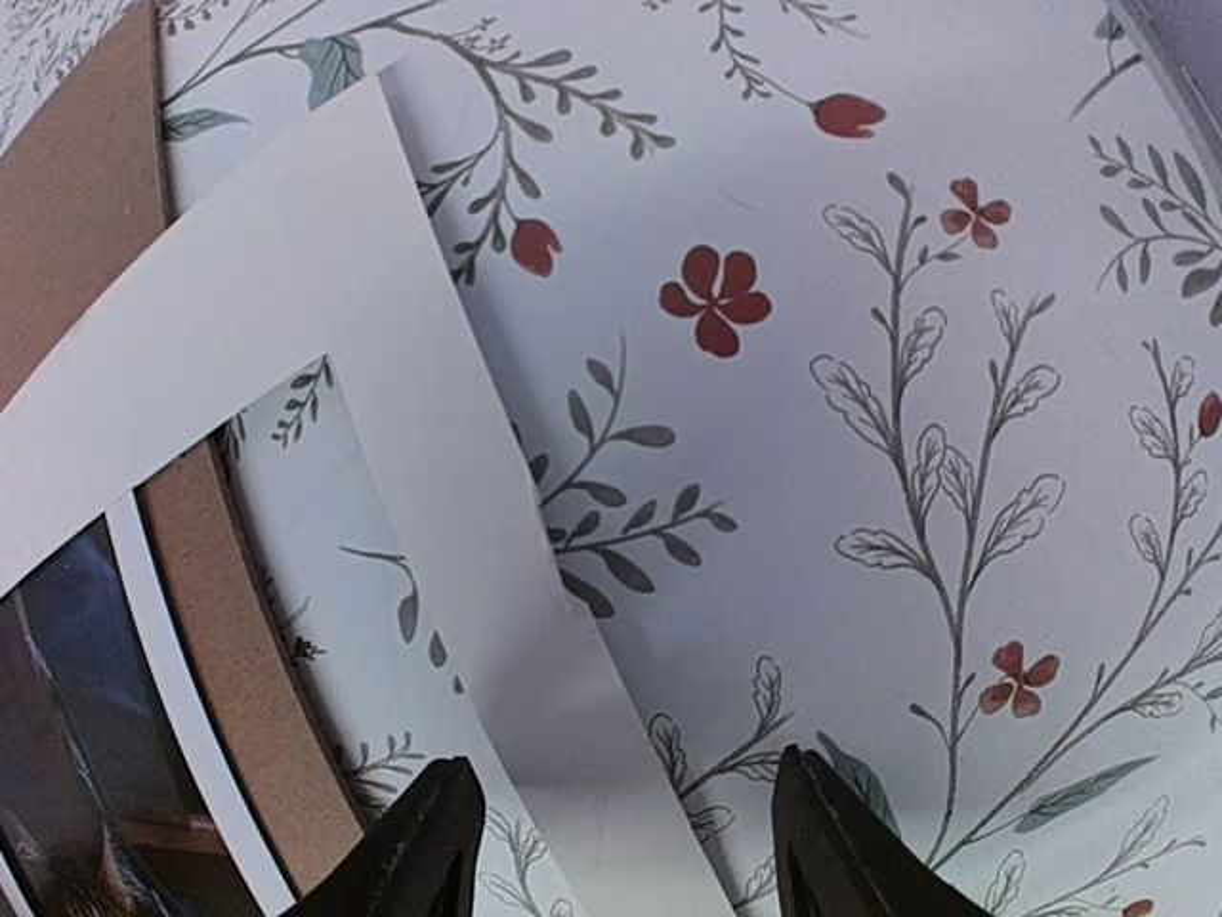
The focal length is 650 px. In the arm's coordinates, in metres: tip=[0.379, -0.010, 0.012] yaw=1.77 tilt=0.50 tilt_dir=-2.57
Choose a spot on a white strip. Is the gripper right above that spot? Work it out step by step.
White strip: at (149, 612)
Going straight down, the gripper lands at: (630, 769)
Error right in the picture: about -0.108 m
Error up in the picture: about 0.020 m
Picture right, in the arm's axes = (cos(yaw), sin(yaw)) = (cos(1.77), sin(1.77)) = (-0.198, 0.980)
Picture up, in the arm's axes = (-sin(yaw), cos(yaw)) = (-0.980, -0.198)
Move = error right * picture right + error up * picture up = -0.108 * (-0.198, 0.980) + 0.020 * (-0.980, -0.198) = (0.002, -0.110) m
New position = tip + move = (0.379, -0.010) + (0.002, -0.110) = (0.381, -0.120) m
Length of the move = sqrt(0.002^2 + (-0.110)^2) = 0.110 m
Lined up (within 0.02 m)? 0.110 >= 0.02, so no
